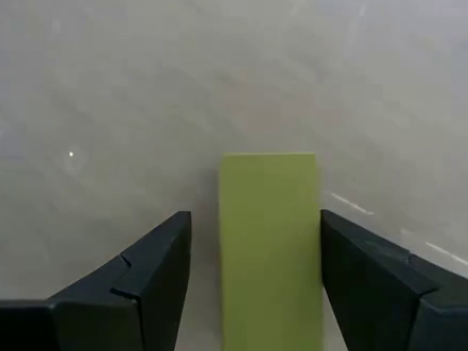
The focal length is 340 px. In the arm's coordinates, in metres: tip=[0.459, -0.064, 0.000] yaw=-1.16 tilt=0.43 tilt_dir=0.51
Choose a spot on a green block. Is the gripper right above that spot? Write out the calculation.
Green block: at (267, 247)
Going straight down, the gripper lands at: (261, 227)
Error right in the picture ≈ 0.001 m
Error up in the picture ≈ -0.005 m
Picture right, in the arm's axes = (cos(yaw), sin(yaw)) = (cos(-1.16), sin(-1.16)) = (0.399, -0.917)
Picture up, in the arm's axes = (-sin(yaw), cos(yaw)) = (0.917, 0.399)
Move = error right × picture right + error up × picture up = 0.001 × (0.399, -0.917) + (-0.005) × (0.917, 0.399) = (-0.004, -0.003) m
Target = tip + move = (0.459, -0.064) + (-0.004, -0.003) = (0.455, -0.067) m
Distance to move = √((-0.004)² + (-0.003)²) = 0.005 m
Lined up (within 0.02 m)? 0.005 < 0.02, so yes
